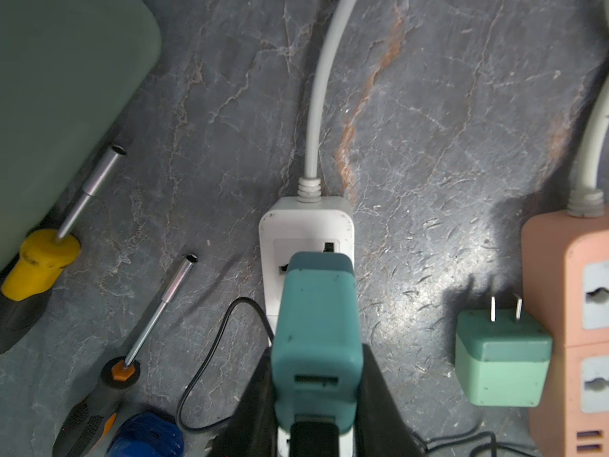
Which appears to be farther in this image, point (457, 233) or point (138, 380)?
point (138, 380)

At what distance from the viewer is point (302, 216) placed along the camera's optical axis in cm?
12.6

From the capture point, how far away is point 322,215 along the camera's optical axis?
0.12 metres

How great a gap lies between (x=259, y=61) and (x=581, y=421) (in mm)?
256

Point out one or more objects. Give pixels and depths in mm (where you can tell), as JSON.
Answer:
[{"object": "grey-green storage box", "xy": [27, 98]}, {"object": "white power strip", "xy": [305, 221], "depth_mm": 126}, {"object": "teal USB charger", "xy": [317, 317], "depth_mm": 85}]

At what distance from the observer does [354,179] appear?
148 mm

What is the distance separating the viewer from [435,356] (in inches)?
6.72

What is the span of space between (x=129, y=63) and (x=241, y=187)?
0.08m

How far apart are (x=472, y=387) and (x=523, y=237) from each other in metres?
0.09

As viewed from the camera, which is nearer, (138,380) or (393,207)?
(393,207)

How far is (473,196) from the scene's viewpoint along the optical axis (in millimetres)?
141

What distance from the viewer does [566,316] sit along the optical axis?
12.3 cm

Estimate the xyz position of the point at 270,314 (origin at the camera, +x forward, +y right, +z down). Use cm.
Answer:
(14.3, -1.8, 4.4)

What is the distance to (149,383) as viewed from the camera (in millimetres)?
212

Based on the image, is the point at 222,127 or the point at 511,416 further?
the point at 511,416

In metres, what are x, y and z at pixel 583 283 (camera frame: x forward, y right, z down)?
(0.117, 0.135, 0.025)

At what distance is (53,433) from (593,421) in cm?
40.6

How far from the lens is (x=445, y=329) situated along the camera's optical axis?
16.5cm
